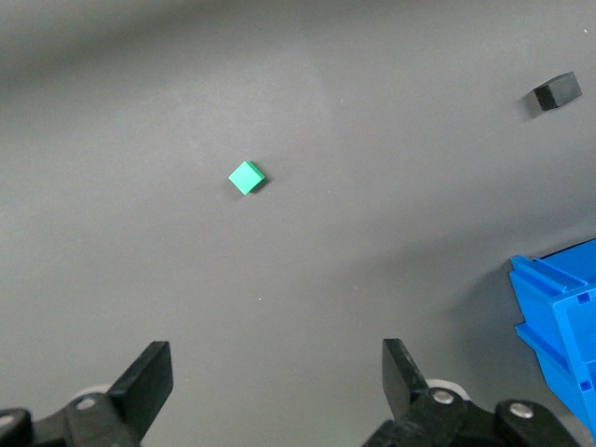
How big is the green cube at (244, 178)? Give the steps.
Physical size ~ 4.1 cm
Edge pixels: (237, 186), (256, 168)
Size in pixels = sqrt((256 - 237)**2 + (186 - 168)**2) = 26 px
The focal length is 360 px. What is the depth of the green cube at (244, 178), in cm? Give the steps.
Depth = focal length * physical size / size in pixels = 360 * 4.1 / 26 = 56.8 cm
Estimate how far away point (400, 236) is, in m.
0.574
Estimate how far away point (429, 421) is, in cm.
9.5
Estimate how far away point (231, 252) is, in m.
0.593
